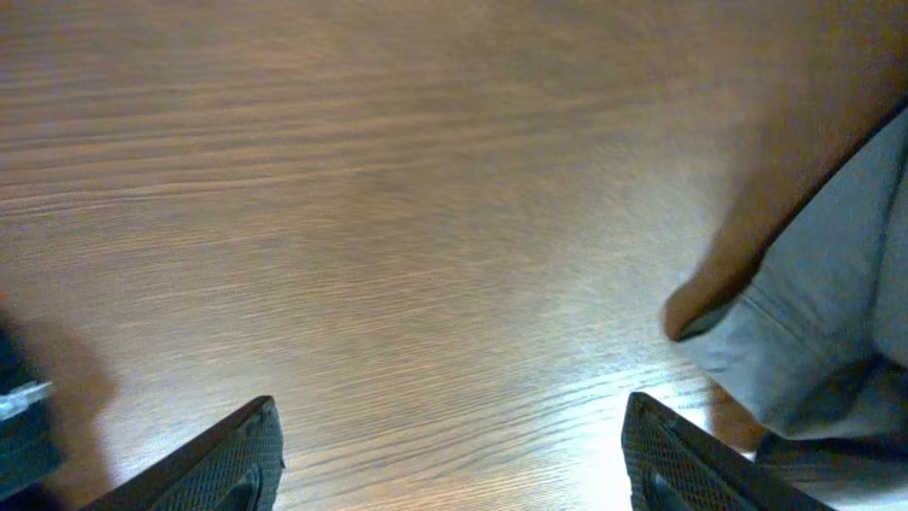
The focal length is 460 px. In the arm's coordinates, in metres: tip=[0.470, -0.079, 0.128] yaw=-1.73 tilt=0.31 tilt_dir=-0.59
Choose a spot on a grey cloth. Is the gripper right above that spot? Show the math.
Grey cloth: at (802, 347)
Where the gripper would land: (415, 276)
Offset right in the picture ≈ 0.228 m
Offset up in the picture ≈ -0.046 m
Picture right, in the arm's axes = (cos(yaw), sin(yaw)) = (cos(-1.73), sin(-1.73)) = (-0.159, -0.987)
Picture up, in the arm's axes = (-sin(yaw), cos(yaw)) = (0.987, -0.159)
Move = offset right × picture right + offset up × picture up = 0.228 × (-0.159, -0.987) + (-0.046) × (0.987, -0.159) = (-0.082, -0.218) m
Goal = tip + move = (0.470, -0.079) + (-0.082, -0.218) = (0.388, -0.297) m
Length of the move = √((-0.082)² + (-0.218)²) = 0.233 m
Lined up (within 0.02 m)? 0.233 ≥ 0.02, so no
